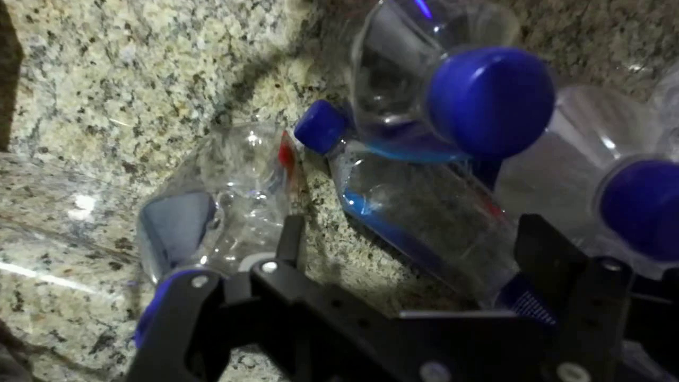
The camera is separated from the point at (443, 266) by 0.274 m.
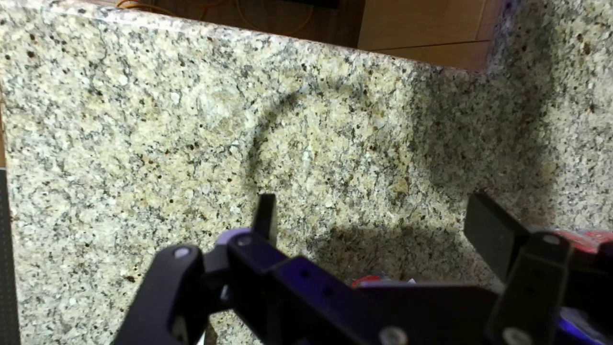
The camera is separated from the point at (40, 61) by 0.351 m.
